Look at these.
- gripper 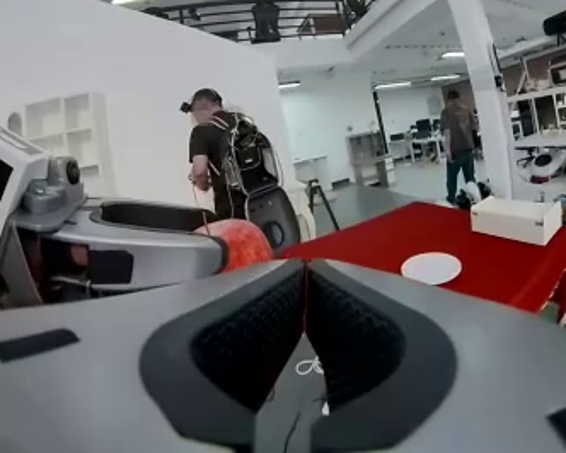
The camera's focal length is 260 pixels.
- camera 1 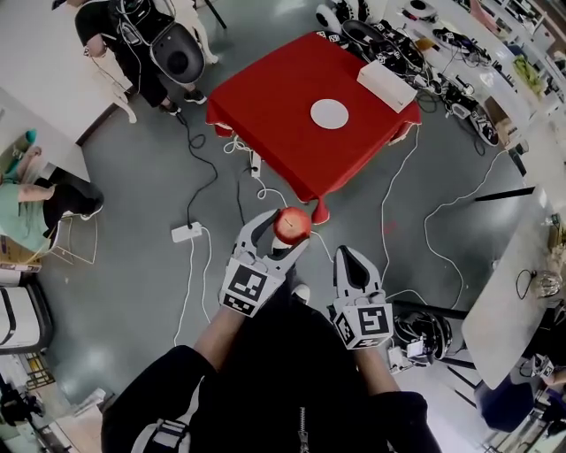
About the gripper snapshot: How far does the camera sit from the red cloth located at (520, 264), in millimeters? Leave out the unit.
503
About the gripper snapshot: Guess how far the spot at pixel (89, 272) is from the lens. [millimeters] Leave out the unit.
150
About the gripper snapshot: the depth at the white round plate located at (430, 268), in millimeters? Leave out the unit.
649
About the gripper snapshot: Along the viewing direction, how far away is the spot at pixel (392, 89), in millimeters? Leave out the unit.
5369
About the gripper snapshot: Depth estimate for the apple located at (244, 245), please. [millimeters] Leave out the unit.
191
